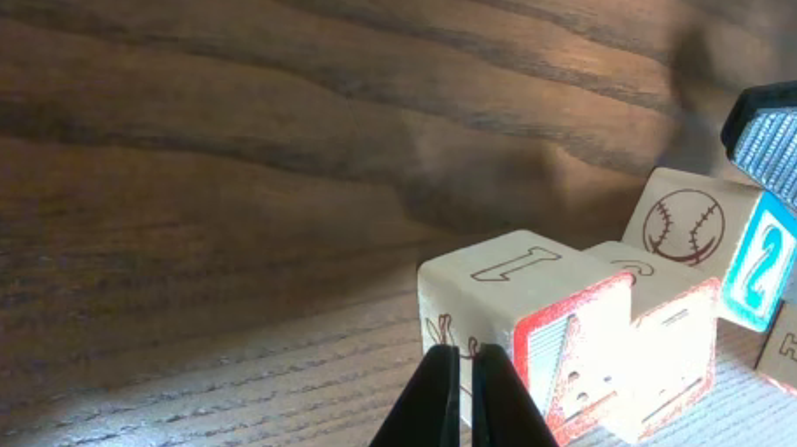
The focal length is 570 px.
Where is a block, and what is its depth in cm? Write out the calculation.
Pixel: (712, 224)
Edge pixels: (638, 206), (788, 274)
Apparent size = sqrt((788 - 638)^2 + (274 - 206)^2) = 165 px
True size: about 4.1 cm
Distance from the camera = focal length * true size / apparent size = 570 * 4.1 / 165 = 14.2 cm
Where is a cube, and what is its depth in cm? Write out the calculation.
Pixel: (521, 294)
Edge pixels: (419, 310), (615, 353)
Apparent size = sqrt((615 - 419)^2 + (353 - 310)^2) = 201 px
True size: about 3.8 cm
Distance from the camera = focal length * true size / apparent size = 570 * 3.8 / 201 = 10.8 cm
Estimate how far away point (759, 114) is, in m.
0.124
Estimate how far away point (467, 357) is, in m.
0.102
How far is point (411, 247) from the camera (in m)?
0.113
